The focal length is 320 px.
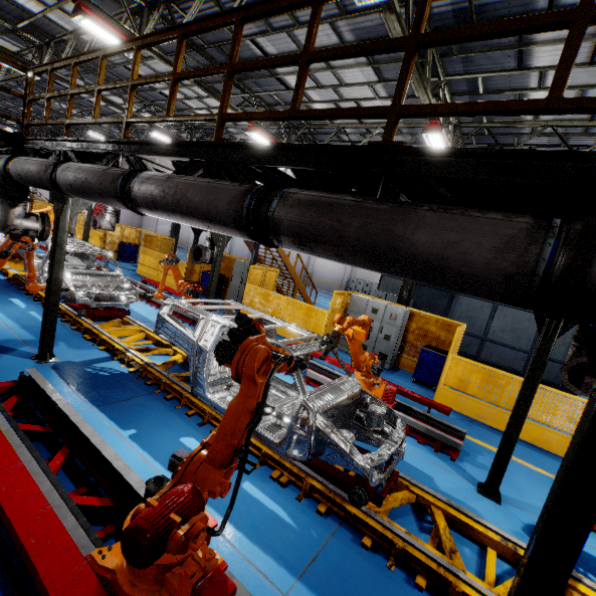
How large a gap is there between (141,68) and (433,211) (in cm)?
1698

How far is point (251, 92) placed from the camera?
528 inches

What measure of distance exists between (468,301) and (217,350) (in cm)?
1672

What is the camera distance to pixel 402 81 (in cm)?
249

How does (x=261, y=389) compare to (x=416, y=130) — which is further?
(x=416, y=130)

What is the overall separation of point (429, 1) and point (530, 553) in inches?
152

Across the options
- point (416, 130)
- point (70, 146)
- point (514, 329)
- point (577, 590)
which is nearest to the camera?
point (577, 590)

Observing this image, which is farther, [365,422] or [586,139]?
[586,139]

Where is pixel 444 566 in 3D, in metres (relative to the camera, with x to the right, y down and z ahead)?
(1.64, 3.00, 3.55)

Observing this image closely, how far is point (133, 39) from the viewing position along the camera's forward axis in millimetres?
4488

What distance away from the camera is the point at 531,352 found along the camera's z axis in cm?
1505

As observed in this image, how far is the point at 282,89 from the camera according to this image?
1269 cm

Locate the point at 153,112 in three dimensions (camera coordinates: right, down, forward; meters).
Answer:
(-8.51, -10.90, 19.02)

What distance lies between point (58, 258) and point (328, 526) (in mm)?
6364

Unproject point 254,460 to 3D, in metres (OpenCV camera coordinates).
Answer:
(-0.67, 2.50, 4.89)

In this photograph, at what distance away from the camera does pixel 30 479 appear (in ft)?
9.65

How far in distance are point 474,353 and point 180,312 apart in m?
14.3

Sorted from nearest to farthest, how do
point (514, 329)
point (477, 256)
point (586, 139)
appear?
point (477, 256) < point (586, 139) < point (514, 329)

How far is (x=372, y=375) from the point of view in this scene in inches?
299

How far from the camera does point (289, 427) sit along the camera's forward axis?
435 centimetres

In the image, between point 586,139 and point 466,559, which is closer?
point 466,559

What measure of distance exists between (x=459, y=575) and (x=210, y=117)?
5766 millimetres

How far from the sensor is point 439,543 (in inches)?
165
